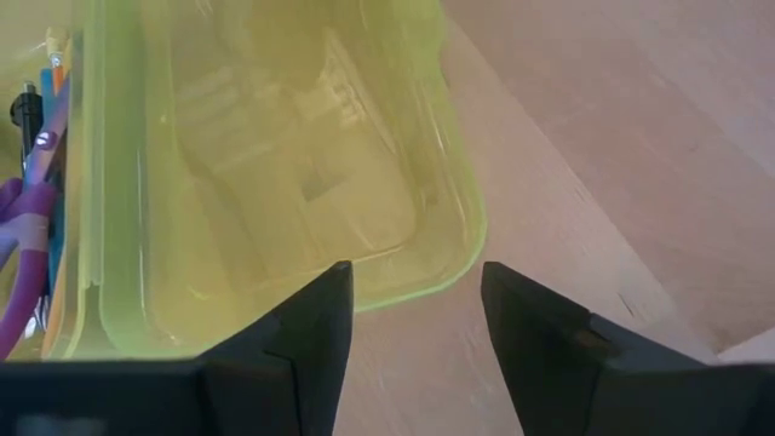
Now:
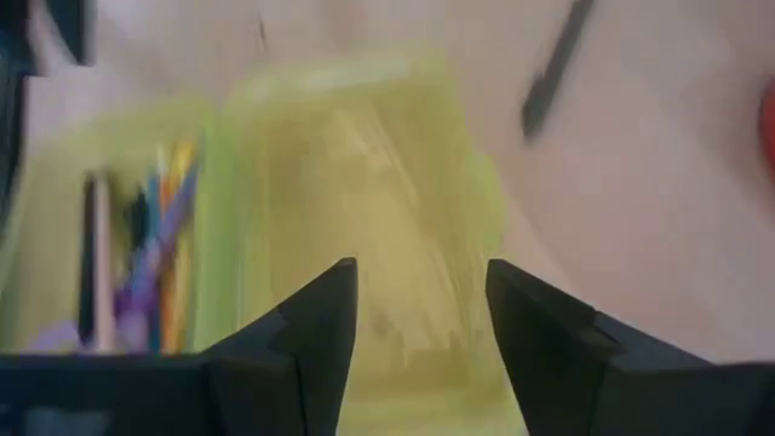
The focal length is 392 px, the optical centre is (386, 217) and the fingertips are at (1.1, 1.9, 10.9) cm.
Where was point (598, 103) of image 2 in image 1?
out of view
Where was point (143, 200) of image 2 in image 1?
[34, 96]
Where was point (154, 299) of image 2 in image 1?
[54, 193]
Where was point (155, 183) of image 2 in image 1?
[48, 74]
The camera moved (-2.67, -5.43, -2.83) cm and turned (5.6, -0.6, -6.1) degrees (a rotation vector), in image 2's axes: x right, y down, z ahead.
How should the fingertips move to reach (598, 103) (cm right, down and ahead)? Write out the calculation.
Same point in image 1: out of view, so can't triangulate
Depth by eye: about 21.6 cm
Right of the camera: about 11.8 cm
Down from the camera: about -6.4 cm
From the fingertips = (right, down, depth) - fingertips = (11.8, -6.4, 21.6) - (1.1, 1.9, 10.9) = (10.7, -8.3, 10.7) cm
Between the fingers? no
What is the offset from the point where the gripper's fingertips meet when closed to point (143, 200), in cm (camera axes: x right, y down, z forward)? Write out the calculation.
Same point in image 1: (34, 96)
Lens distortion: small
With the camera's turn undone = (34, 96) rotated by (-5.6, 0.6, 6.1) degrees = (64, 103)
Shift in y = 103 - 200 = -97 px
Pixels from centre = 103 - 217 = -114 px
Depth = (focal length * move down - pixels from centre * move ahead) / shift = (392 * (-5.43) - (-114) * (-2.83)) / (-97) = (-2128.56 - 322.62) / (-97) = -2451.18 / (-97) = 25.3 cm
Right of the camera: about -15.9 cm
Down from the camera: about -1.1 cm
From the fingertips = (right, down, depth) - fingertips = (-15.9, -1.1, 25.3) - (1.1, 1.9, 10.9) = (-17.0, -3.0, 14.4) cm
Between the fingers? no
